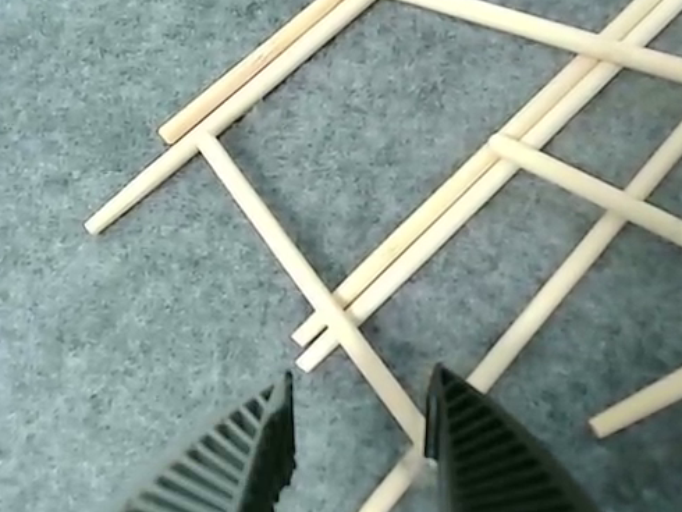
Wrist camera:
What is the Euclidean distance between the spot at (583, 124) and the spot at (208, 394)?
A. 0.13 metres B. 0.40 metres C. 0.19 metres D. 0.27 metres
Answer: A
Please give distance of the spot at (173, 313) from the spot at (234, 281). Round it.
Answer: 0.02 metres.
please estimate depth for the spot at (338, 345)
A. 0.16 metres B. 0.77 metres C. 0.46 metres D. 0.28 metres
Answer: A
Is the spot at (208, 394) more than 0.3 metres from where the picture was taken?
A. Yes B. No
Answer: B
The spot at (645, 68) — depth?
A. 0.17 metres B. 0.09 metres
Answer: A
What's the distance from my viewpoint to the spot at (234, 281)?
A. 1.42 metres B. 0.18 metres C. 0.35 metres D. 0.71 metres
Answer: B
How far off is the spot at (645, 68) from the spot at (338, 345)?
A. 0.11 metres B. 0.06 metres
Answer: A
